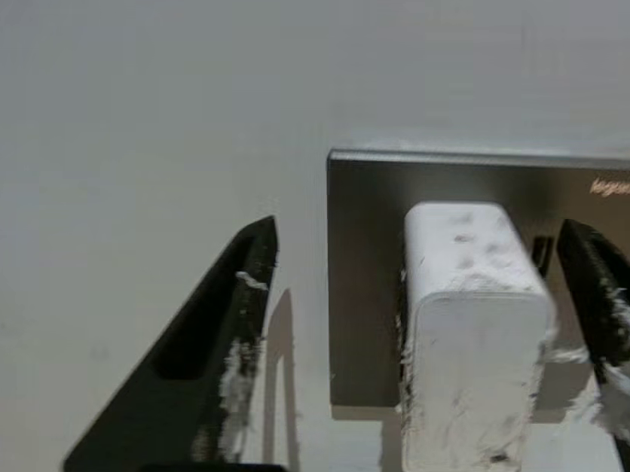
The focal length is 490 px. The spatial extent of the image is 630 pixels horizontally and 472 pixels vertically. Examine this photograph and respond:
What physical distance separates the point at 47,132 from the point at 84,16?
36 mm

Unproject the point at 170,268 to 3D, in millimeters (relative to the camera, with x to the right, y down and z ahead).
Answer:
(-46, 11, 165)

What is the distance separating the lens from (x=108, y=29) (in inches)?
5.53

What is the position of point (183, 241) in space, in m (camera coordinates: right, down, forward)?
(-0.041, 0.002, 0.161)

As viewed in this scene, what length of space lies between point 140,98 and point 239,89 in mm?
28

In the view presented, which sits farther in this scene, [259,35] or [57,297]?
[57,297]

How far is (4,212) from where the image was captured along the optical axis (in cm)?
16.5

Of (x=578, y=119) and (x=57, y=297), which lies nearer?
(x=578, y=119)

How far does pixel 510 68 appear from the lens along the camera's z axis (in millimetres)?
129

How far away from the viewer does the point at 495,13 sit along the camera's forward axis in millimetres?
125

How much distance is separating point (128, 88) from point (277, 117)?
42mm

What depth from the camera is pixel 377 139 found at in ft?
0.461

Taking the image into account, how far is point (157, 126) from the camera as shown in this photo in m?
0.149

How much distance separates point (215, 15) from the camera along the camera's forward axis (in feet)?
0.444

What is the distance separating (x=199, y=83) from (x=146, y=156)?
2.8 centimetres

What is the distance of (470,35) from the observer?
0.128 metres

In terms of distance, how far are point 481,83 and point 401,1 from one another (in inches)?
1.20

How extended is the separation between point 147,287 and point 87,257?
2.0 cm

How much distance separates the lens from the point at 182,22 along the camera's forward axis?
13.7 centimetres

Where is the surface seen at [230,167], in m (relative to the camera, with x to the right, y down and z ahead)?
(-0.024, -0.020, 0.150)
